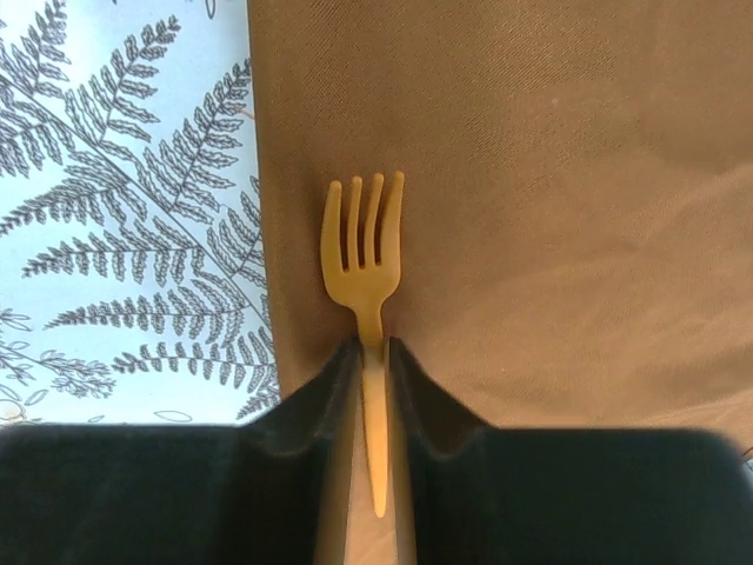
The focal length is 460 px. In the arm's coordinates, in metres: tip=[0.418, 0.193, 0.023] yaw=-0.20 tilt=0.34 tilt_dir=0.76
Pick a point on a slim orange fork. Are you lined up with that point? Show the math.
Slim orange fork: pixel (359, 283)
Where the gripper would land: (372, 347)
Gap right in the image: about -0.003 m
Gap up in the image: about 0.025 m
Image right, in the arm's axes = (cos(yaw), sin(yaw)) = (cos(-0.20), sin(-0.20)) = (0.980, -0.199)
Image up, in the arm's axes = (-sin(yaw), cos(yaw)) = (0.199, 0.980)
Move = gap right * image right + gap up * image up = -0.003 * (0.980, -0.199) + 0.025 * (0.199, 0.980) = (0.002, 0.025) m
New position = tip + move = (0.418, 0.193) + (0.002, 0.025) = (0.420, 0.218) m
Length of the move = sqrt(0.002^2 + 0.025^2) = 0.025 m
Lined up (within 0.02 m)? 0.025 >= 0.02, so no
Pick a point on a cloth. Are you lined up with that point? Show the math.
Cloth: pixel (568, 138)
Where the gripper would land: (372, 347)
Gap right in the image: about 0.055 m
Gap up in the image: about 0.063 m
Image right, in the arm's axes = (cos(yaw), sin(yaw)) = (cos(-0.20), sin(-0.20)) = (0.980, -0.199)
Image up, in the arm's axes = (-sin(yaw), cos(yaw)) = (0.199, 0.980)
Move = gap right * image right + gap up * image up = 0.055 * (0.980, -0.199) + 0.063 * (0.199, 0.980) = (0.066, 0.051) m
New position = tip + move = (0.418, 0.193) + (0.066, 0.051) = (0.484, 0.244) m
Length of the move = sqrt(0.066^2 + 0.051^2) = 0.083 m
Lined up (within 0.02 m)? 0.083 >= 0.02, so no
